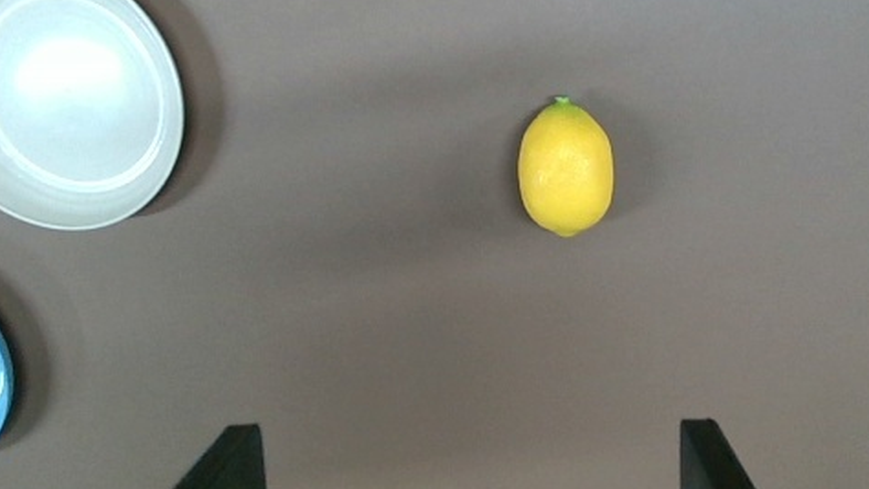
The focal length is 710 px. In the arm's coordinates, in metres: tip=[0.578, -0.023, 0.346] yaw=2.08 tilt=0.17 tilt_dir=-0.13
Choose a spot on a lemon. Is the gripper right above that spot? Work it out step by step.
Lemon: pixel (566, 169)
Where the gripper would land: (546, 153)
Gap right in the picture ~ 0.013 m
Gap up in the picture ~ -0.008 m
Picture right, in the arm's axes = (cos(yaw), sin(yaw)) = (cos(2.08), sin(2.08)) = (-0.487, 0.873)
Picture up, in the arm's axes = (-sin(yaw), cos(yaw)) = (-0.873, -0.487)
Move = gap right * picture right + gap up * picture up = 0.013 * (-0.487, 0.873) + (-0.008) * (-0.873, -0.487) = (0.001, 0.015) m
Goal = tip + move = (0.578, -0.023) + (0.001, 0.015) = (0.579, -0.008) m
Length of the move = sqrt(0.001**2 + 0.015**2) = 0.015 m
Lined up (within 0.02 m)? 0.015 < 0.02, so yes
